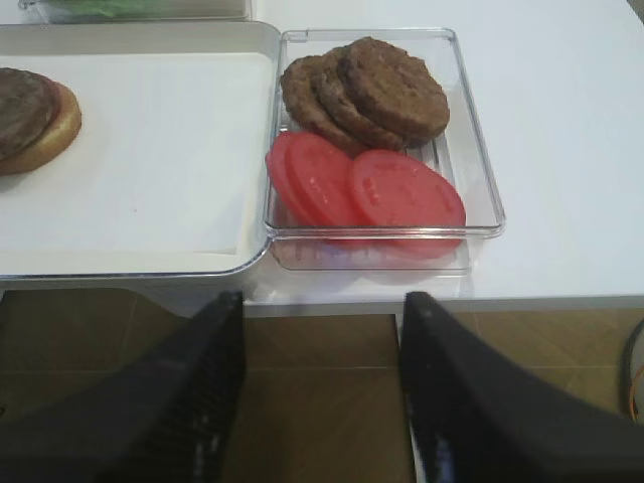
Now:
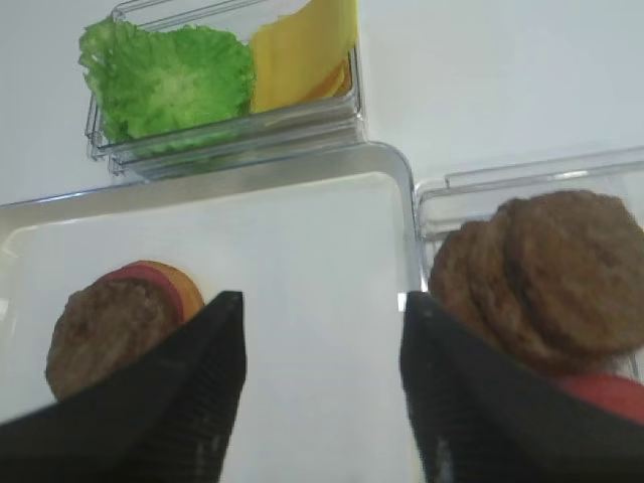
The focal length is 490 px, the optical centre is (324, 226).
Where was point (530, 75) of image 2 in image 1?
[378, 20]
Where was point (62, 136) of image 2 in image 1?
out of view
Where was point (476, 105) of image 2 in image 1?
[338, 29]
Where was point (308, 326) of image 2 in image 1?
[175, 138]
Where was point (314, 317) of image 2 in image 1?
[182, 133]
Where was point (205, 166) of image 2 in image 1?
[110, 21]
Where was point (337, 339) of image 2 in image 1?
[199, 147]
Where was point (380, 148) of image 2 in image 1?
[261, 27]
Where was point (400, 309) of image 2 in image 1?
[260, 132]
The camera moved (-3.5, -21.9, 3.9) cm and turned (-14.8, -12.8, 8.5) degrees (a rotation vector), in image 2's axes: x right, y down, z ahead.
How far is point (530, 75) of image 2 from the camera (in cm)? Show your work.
In image 1: (378, 20)
Lens distortion: small
Corrected for the turn = (378, 20) rotated by (14.8, 12.8, -8.5) degrees = (464, -184)
Disparity in y = -184 − 75 = -259 px
Pixels from centre = -184 − 226 = -410 px
Depth = (focal length × move down − pixels from centre × move ahead) / disparity = (490 × (-21.9) − (-410) × 3.9) / (-259) = (-10731 − (-1599)) / (-259) = -9132 / (-259) = 35.3 cm
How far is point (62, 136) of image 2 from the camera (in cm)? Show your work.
In image 1: out of view, so can't triangulate
Depth ≈ 45.2 cm
